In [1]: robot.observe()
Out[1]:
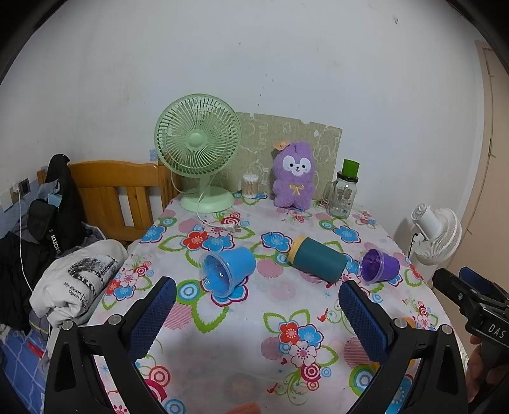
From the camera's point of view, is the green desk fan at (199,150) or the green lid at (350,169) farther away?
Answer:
green lid
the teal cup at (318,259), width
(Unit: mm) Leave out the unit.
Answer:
64
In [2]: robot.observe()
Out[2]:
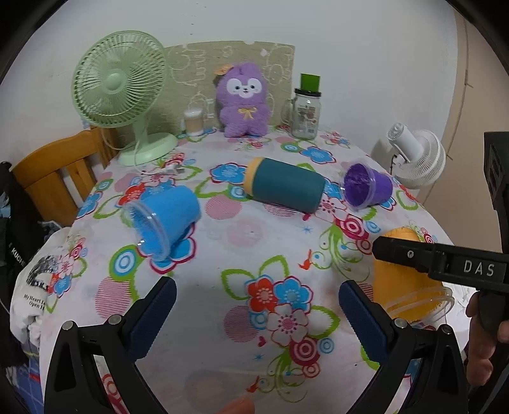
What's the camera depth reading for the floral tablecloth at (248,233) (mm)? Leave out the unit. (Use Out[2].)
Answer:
251
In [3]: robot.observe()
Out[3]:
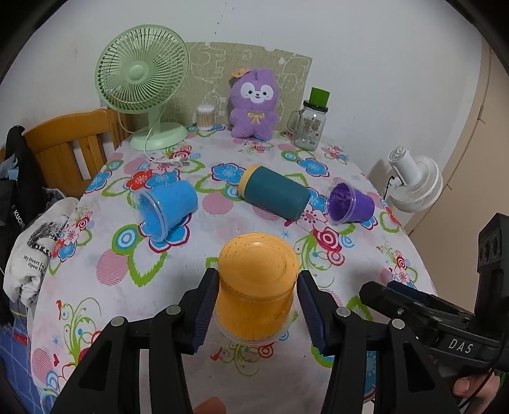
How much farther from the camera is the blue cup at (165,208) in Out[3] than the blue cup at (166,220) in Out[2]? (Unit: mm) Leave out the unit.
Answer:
35
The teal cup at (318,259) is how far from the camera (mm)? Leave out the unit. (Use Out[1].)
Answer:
345
